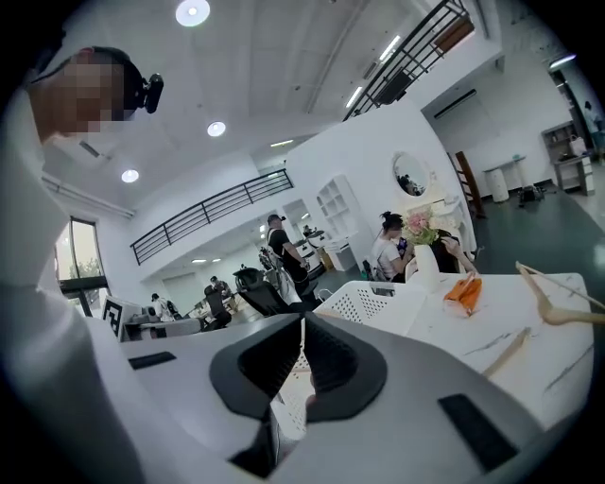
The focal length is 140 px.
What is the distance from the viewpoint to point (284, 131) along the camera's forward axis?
15.718 ft

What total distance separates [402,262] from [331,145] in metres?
2.455

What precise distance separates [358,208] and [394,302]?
8.377 ft

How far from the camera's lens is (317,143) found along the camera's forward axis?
2.724 m

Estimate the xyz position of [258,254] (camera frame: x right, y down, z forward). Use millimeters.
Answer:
(-1960, 497, 6029)

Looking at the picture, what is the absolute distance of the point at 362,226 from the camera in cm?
257.9

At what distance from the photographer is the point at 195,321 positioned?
17.5cm

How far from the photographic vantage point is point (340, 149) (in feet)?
7.522

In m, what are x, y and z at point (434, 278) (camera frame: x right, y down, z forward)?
(0.479, 0.129, 0.408)

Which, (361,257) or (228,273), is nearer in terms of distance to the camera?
(361,257)

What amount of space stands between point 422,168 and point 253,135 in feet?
17.794

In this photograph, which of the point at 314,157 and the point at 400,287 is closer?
the point at 400,287

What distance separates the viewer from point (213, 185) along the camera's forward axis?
160.87 inches

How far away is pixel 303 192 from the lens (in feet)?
14.161

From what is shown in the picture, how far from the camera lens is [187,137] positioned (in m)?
3.053

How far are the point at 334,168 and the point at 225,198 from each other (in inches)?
133.85

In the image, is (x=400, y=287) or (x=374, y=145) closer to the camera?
(x=400, y=287)

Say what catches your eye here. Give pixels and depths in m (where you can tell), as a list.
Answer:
- container (364, 305): 0.425 m
- hanger (553, 305)
